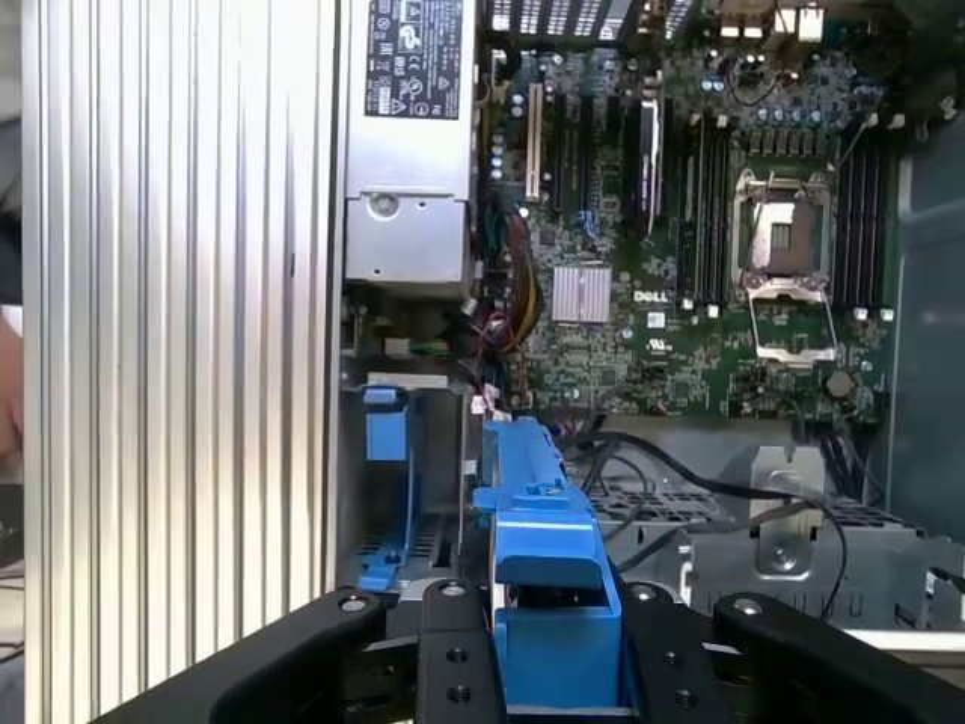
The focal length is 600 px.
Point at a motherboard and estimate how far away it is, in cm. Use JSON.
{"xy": [701, 189], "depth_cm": 46.7}
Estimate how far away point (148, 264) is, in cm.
50.5
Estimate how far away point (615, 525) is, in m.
0.399
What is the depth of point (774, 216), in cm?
46.8
